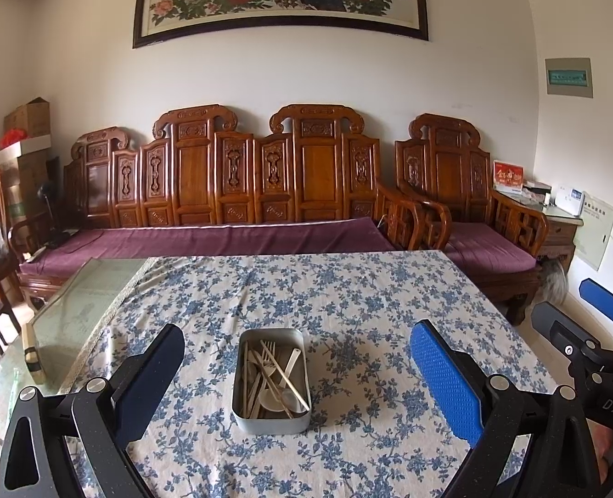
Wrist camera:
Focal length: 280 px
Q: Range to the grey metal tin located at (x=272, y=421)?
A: 35.4 centimetres
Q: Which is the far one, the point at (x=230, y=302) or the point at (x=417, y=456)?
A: the point at (x=230, y=302)
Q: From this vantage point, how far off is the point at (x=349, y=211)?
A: 155.9 centimetres
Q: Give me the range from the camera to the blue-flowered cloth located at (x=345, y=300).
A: 71.4 centimetres
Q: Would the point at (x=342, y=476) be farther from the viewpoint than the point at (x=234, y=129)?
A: no
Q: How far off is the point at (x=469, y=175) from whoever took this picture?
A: 153.6 centimetres
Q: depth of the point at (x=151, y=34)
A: 114.2 centimetres
